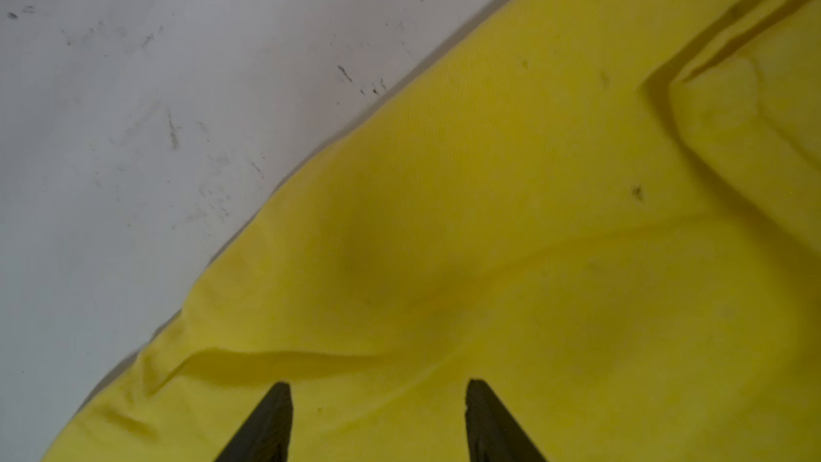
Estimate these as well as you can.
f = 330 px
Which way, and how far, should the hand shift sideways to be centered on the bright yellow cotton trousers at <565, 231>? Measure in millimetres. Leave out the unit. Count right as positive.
+73
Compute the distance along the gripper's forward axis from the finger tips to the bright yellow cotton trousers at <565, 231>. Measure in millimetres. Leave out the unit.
49
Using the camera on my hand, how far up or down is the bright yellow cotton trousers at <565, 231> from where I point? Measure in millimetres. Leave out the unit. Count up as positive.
+26
